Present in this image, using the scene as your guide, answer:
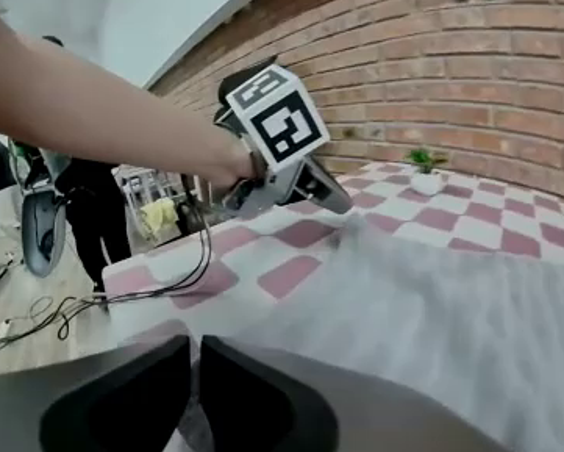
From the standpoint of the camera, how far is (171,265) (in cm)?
29.7

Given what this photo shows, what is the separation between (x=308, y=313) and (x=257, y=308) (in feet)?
0.162

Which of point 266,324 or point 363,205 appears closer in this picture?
point 266,324

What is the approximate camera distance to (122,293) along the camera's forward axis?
237 mm

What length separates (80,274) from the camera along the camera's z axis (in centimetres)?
146.0

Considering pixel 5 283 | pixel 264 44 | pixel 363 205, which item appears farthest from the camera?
pixel 5 283

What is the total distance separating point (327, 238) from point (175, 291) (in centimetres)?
22.0

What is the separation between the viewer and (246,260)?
30.7 cm

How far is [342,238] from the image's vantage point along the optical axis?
350 millimetres

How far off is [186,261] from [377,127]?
712 mm

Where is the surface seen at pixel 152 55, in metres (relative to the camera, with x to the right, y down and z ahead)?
(-0.864, -1.295, 1.331)

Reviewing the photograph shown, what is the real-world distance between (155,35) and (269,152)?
1.763 meters

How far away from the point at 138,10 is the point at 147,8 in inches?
9.22

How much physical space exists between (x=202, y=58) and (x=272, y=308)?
59.52 inches

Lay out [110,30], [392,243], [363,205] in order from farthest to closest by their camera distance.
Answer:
[110,30] > [363,205] > [392,243]

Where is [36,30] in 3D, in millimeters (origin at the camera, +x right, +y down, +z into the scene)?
(-3160, -2928, 1517)

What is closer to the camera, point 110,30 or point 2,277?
point 2,277

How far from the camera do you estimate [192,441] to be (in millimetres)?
110

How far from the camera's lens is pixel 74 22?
1.862 meters

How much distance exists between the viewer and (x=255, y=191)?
10.19 inches

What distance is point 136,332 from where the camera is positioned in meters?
0.187

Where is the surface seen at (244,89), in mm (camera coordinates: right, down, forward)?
(-32, -143, 228)

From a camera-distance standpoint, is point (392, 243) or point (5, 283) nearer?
point (392, 243)
